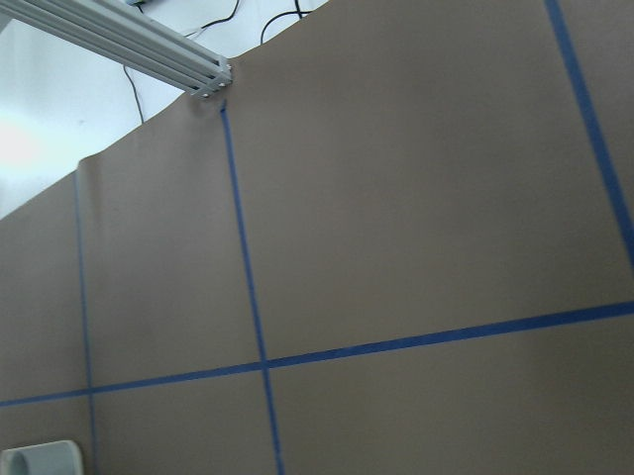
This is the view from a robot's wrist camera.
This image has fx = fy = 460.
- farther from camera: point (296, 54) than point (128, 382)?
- No
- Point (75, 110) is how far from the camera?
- 1083 millimetres
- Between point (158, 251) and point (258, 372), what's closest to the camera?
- Point (258, 372)
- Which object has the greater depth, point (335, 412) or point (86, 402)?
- Point (86, 402)
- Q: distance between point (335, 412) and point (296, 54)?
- 418 millimetres
